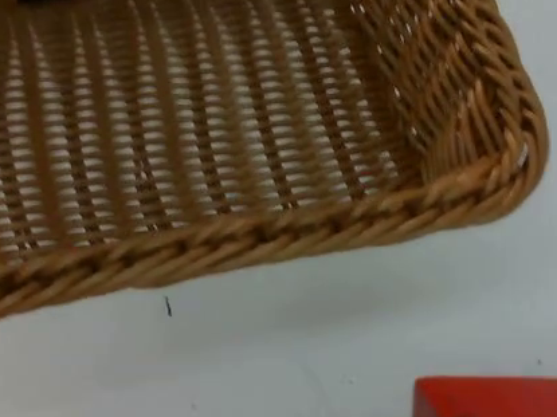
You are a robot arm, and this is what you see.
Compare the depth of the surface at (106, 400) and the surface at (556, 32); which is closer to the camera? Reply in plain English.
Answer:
The nearer one is the surface at (106, 400).
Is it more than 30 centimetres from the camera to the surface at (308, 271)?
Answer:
Yes
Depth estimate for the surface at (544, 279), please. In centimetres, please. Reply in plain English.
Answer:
About 58.7 centimetres.
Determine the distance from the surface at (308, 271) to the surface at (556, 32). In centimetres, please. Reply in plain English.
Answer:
Close to 33.3 centimetres.
